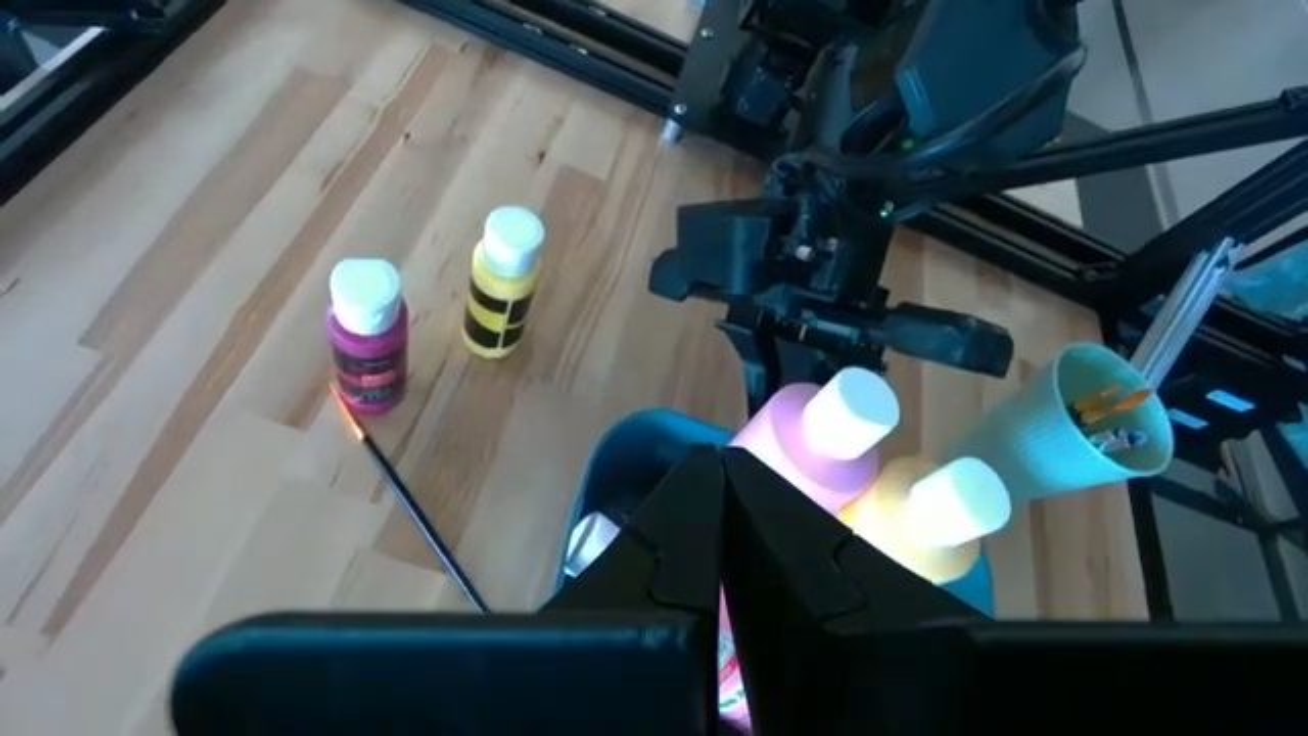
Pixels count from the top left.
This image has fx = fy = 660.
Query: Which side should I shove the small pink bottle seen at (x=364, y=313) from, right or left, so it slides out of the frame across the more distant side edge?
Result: Left.
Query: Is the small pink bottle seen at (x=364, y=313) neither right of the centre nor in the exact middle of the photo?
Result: Yes.
